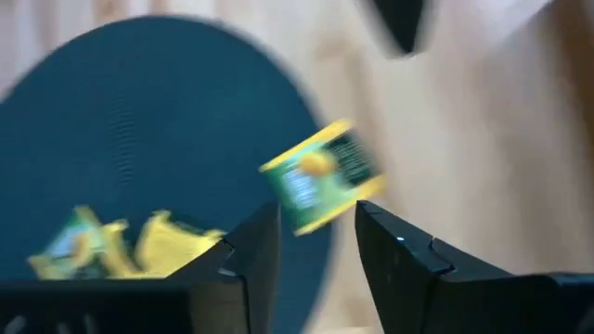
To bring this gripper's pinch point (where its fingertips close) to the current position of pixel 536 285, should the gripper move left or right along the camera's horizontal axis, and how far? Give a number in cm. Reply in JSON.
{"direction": "right", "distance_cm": 2.1}

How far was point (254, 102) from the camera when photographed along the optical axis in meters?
0.270

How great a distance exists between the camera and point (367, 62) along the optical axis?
0.860 feet

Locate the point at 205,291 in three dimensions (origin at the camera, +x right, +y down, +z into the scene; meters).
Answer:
(-0.011, 0.016, 0.038)

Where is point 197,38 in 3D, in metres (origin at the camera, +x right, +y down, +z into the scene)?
(-0.095, -0.124, 0.291)

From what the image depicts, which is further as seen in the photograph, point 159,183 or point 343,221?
point 159,183

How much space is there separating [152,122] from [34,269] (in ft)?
0.556

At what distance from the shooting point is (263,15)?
286 millimetres

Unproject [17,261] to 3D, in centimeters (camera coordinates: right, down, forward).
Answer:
(-25.6, 8.7, 27.6)

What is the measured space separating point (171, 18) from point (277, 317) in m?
0.295

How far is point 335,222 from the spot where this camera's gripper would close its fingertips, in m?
0.137

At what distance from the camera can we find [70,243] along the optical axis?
271 mm

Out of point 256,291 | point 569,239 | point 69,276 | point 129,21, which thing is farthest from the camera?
point 129,21

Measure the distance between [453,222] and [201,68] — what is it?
0.835 feet

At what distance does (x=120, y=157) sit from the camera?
28.0 centimetres

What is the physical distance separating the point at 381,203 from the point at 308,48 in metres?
0.151

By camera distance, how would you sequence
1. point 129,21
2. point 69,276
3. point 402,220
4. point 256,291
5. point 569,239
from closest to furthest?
point 256,291, point 402,220, point 569,239, point 69,276, point 129,21

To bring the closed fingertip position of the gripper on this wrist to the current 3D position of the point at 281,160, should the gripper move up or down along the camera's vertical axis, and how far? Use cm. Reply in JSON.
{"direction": "up", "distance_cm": 2.4}

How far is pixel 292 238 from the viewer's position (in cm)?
24.4

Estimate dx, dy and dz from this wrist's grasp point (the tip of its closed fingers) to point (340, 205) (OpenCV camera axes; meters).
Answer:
(0.025, 0.013, 0.133)

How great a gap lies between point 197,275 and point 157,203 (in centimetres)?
23.2

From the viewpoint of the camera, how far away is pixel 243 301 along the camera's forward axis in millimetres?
57

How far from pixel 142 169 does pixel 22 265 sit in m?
0.141

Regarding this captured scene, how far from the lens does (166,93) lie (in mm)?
285

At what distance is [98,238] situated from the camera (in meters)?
0.268

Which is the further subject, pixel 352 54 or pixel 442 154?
pixel 352 54

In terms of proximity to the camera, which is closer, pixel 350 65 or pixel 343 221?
pixel 343 221
